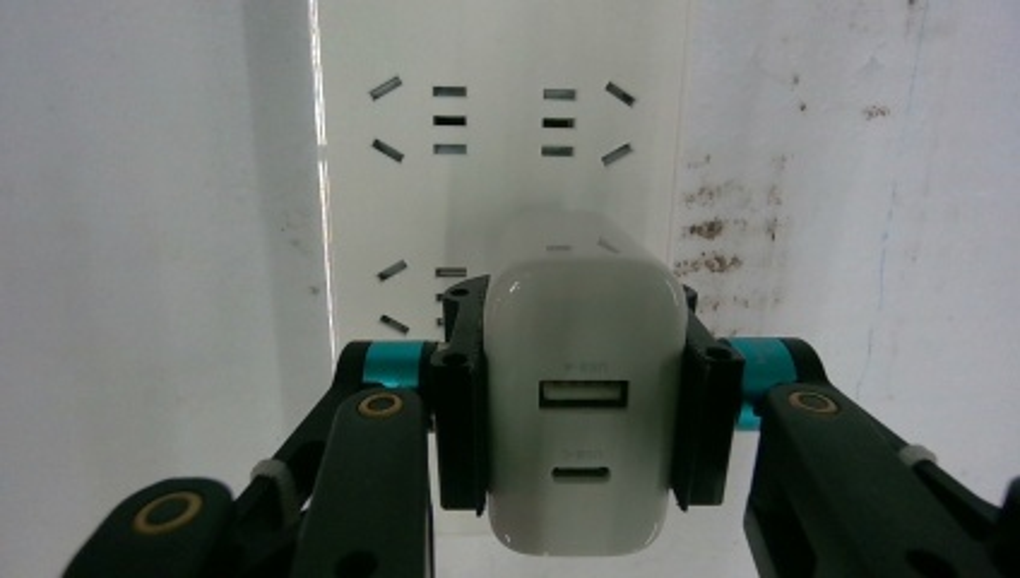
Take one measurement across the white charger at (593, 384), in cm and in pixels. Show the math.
Physical size ≈ 2.9 cm
Edge pixels: (489, 384), (679, 384)
Apparent size = 679 - 489 = 190 px
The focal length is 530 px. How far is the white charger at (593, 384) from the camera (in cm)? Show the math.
Depth = focal length × physical size / apparent size = 530 × 2.9 / 190 = 8.1 cm
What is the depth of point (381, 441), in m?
0.063
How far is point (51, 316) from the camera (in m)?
0.152
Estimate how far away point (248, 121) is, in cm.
14.3
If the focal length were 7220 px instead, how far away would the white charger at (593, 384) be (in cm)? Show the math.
Depth = focal length × physical size / apparent size = 7220 × 2.9 / 190 = 110.2 cm
